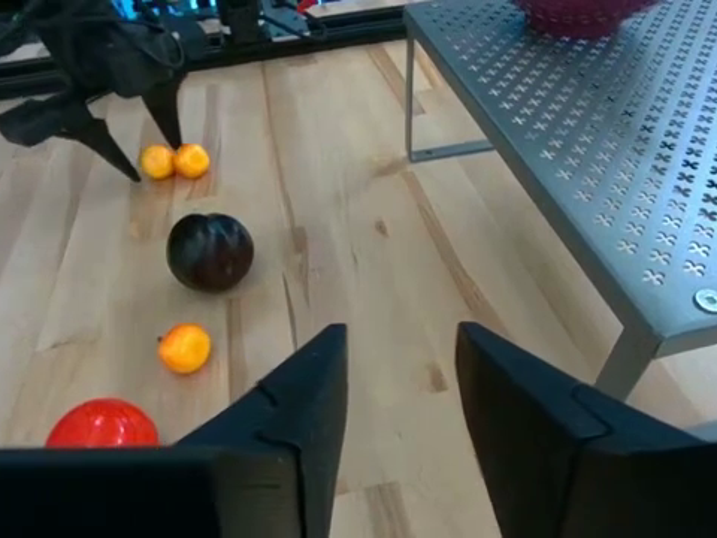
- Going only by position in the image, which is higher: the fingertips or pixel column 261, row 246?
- In the image, pixel column 261, row 246 appears higher than the fingertips.
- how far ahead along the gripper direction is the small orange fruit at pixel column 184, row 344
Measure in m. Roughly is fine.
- 0.17 meters more.
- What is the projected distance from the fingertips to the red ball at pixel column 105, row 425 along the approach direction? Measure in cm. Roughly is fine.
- Still 11 centimeters.
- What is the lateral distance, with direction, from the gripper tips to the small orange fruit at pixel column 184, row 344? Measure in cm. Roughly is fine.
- 12 centimeters left to line up with the small orange fruit at pixel column 184, row 344.
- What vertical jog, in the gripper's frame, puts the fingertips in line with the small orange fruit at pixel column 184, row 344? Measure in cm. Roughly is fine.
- In the gripper frame, the vertical correction needed to align with the small orange fruit at pixel column 184, row 344 is 10 centimeters down.
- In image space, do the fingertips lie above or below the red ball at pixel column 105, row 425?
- The fingertips appear above the red ball at pixel column 105, row 425 in the picture.
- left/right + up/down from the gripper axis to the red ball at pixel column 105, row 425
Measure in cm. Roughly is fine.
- Aligning the claw with the red ball at pixel column 105, row 425 in gripper coordinates takes 14 centimeters left and 11 centimeters down.
